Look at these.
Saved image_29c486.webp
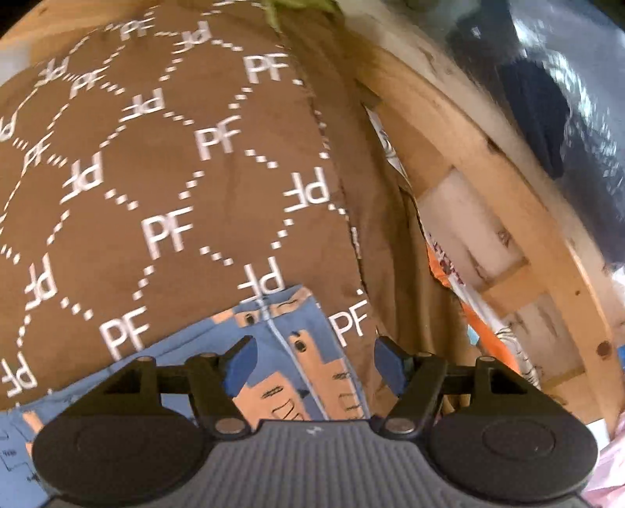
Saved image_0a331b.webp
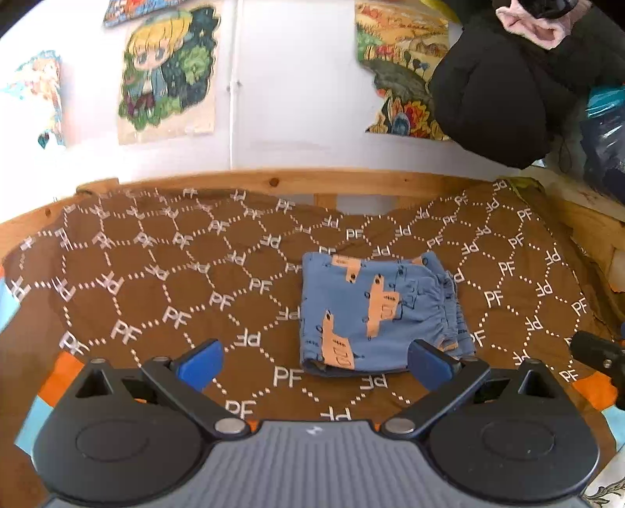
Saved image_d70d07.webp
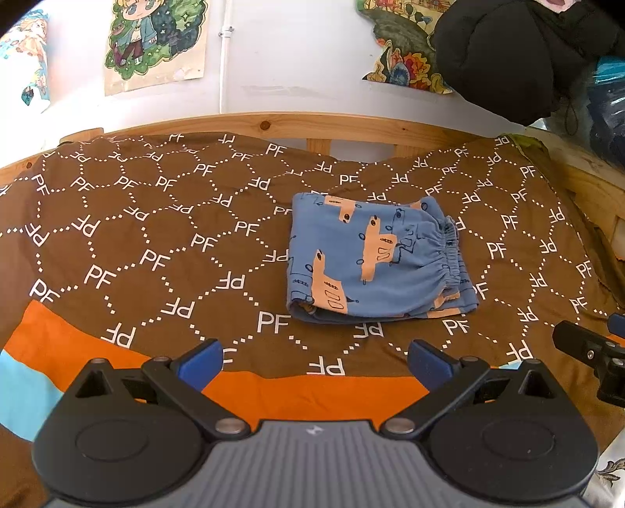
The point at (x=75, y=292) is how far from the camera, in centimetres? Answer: Somewhere near 22.6 cm.
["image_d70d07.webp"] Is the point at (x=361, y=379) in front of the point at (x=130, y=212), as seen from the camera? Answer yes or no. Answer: Yes.
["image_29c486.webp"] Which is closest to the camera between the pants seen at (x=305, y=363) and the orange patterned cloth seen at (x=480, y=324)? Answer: The closer one is the pants.
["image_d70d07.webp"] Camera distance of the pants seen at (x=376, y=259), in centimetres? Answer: 32.4 cm, roughly.
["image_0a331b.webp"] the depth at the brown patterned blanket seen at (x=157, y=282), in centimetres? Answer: Maybe 35.5 cm.
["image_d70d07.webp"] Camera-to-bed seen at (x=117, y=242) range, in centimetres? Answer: The camera is 28.5 cm from the bed seen at (x=117, y=242).
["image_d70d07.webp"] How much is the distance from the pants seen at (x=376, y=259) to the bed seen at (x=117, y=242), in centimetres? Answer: roughly 30.7 cm
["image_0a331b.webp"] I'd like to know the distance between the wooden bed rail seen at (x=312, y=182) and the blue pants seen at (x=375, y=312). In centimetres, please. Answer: Somewhere around 34.6 cm.
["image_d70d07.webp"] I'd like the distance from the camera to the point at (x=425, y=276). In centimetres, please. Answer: It's about 30.9 cm away.
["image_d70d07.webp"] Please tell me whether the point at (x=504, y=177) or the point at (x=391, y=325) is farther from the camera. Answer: That would be the point at (x=504, y=177).
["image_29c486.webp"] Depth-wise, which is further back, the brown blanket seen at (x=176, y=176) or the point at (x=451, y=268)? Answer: My answer is the point at (x=451, y=268).
